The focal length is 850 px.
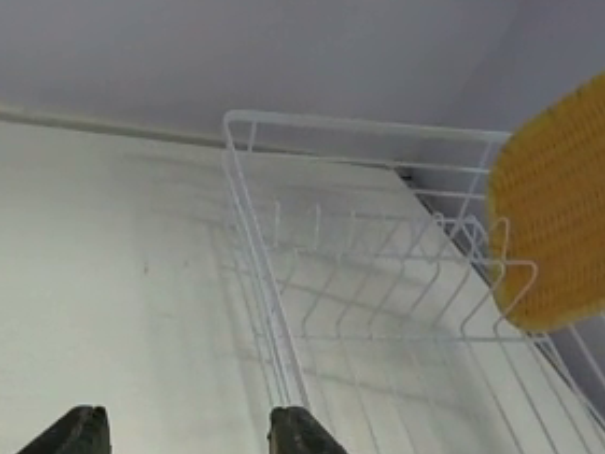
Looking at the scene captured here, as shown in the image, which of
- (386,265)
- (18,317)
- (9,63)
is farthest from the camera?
(386,265)

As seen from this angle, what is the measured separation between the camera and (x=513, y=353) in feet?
2.932

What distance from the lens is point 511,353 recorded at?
2.923ft

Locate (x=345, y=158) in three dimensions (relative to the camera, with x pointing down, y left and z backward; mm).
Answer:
(-80, -49, -1042)

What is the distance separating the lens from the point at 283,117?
3.237 ft

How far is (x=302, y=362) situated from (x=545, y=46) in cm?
53.1

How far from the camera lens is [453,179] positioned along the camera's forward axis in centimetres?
111.4

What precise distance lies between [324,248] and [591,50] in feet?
1.251

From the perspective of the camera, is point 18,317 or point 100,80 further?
point 100,80

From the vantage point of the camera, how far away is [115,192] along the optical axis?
760 mm

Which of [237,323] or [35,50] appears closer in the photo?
[237,323]

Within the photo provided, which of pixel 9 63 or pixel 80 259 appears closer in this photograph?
pixel 80 259

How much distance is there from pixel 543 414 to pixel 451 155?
404 millimetres

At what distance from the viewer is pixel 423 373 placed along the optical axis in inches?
30.84

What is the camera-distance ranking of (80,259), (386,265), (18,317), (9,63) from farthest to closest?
(386,265)
(9,63)
(80,259)
(18,317)

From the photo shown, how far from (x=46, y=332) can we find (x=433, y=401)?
0.355 meters

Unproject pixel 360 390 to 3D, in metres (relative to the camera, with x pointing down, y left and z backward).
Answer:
(0.140, -0.049, -0.714)

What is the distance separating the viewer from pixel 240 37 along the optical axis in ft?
2.961

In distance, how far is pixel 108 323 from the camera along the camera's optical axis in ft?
2.033

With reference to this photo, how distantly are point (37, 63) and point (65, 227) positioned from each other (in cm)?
20.6

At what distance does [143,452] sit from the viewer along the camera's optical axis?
538 mm

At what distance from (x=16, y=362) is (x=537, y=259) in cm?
41.0

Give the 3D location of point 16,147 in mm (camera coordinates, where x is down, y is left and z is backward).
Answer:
(-70, 254, -738)
